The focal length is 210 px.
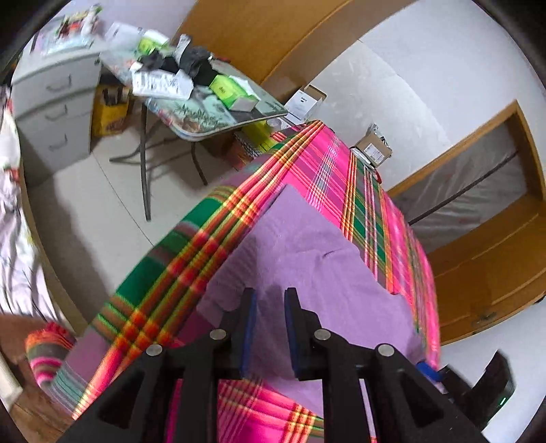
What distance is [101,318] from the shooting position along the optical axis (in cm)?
8.9

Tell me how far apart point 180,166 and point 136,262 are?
582mm

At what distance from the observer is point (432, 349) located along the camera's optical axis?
39.3 centimetres

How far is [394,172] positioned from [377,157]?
220 millimetres

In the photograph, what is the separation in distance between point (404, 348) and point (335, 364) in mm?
323

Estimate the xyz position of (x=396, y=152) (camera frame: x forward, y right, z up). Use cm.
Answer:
(115.7, 85.6, 59.1)

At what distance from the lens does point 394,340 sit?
0.255 metres

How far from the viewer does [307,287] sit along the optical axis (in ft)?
0.557

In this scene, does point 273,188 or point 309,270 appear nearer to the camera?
point 309,270

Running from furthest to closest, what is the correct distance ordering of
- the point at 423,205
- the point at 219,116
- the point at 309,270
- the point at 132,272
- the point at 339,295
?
the point at 423,205 → the point at 219,116 → the point at 339,295 → the point at 309,270 → the point at 132,272

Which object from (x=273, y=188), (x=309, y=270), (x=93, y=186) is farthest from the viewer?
(x=93, y=186)

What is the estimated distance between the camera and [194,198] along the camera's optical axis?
99.4cm

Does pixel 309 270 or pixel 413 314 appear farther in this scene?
pixel 413 314

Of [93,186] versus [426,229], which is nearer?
[93,186]

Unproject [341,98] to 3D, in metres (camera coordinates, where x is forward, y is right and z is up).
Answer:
(1.133, 0.480, 0.962)

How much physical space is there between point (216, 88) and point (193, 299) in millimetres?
613

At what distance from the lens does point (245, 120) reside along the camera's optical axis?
527 millimetres

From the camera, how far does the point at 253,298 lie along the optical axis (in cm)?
10.6

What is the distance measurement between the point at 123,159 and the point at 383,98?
5.194 ft

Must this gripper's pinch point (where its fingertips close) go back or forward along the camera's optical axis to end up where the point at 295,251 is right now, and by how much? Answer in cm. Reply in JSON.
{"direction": "forward", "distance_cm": 4.5}

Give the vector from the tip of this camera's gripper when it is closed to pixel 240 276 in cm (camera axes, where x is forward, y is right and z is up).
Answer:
(0.3, -1.9, 1.1)

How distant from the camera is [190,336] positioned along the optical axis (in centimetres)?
11.9

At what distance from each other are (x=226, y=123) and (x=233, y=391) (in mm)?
539

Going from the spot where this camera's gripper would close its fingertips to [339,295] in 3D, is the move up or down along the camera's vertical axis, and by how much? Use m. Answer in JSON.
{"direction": "down", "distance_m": 0.024}

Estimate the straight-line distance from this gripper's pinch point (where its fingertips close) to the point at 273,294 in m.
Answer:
0.012

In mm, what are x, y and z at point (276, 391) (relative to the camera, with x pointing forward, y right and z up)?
(133, 5, -119)

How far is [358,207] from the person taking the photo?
0.393 meters
